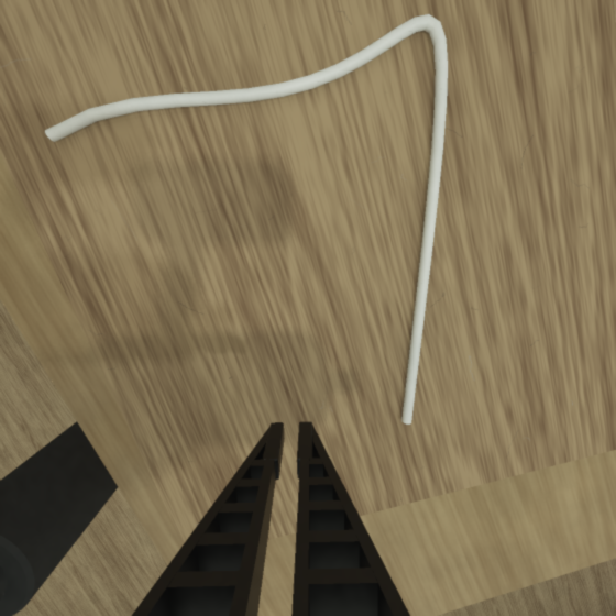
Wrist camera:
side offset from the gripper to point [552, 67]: 152 mm right
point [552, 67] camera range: 186 mm
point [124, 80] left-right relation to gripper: left
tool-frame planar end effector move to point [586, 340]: 203 mm right, then 17 mm up
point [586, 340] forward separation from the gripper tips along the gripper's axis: 85 mm
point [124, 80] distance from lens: 187 mm
